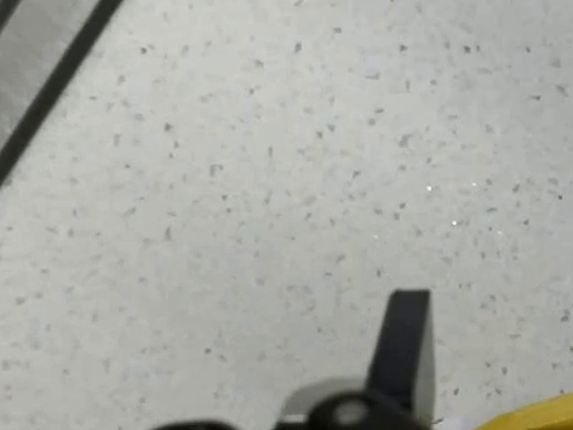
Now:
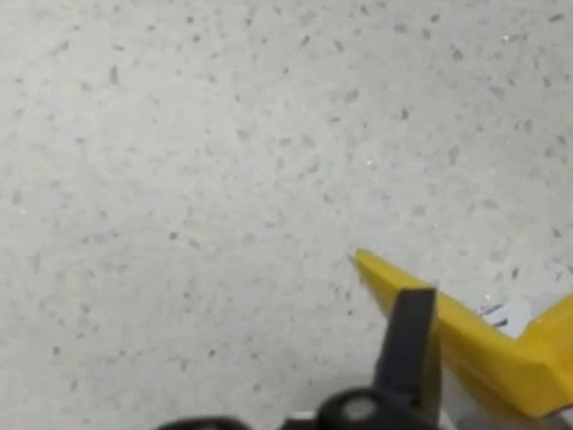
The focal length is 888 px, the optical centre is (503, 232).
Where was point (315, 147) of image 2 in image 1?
[303, 290]
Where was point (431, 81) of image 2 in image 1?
[388, 248]
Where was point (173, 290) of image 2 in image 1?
[197, 388]
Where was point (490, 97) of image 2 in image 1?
[430, 261]
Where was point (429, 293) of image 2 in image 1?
on the gripper
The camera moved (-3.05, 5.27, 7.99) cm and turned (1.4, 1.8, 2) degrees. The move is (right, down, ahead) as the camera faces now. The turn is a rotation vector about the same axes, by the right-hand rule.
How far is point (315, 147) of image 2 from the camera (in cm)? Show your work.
In image 1: (303, 290)
Lens distortion: small
With the camera's turn undone = (303, 290) rotated by (-1.4, -1.8, -2) degrees = (276, 320)
Parallax in y = 320 - 147 = 173 px
Pixels from centre = 320 - 232 = 88 px
Depth = (focal length · move down - pixels from centre · move ahead) / parallax = (888 · 5.27 - 88 · 7.99) / 173 = (4679.76 - 703.12) / 173 = 3976.64 / 173 = 23.0 cm
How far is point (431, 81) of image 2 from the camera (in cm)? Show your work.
In image 1: (388, 248)
Lens distortion: small
With the camera's turn undone = (388, 248) rotated by (-1.4, -1.8, -2) degrees = (360, 274)
Parallax in y = 274 - 81 = 193 px
Pixels from centre = 274 - 232 = 42 px
Depth = (focal length · move down - pixels from centre · move ahead) / parallax = (888 · 5.27 - 42 · 7.99) / 193 = (4679.76 - 335.58) / 193 = 4344.18 / 193 = 22.5 cm
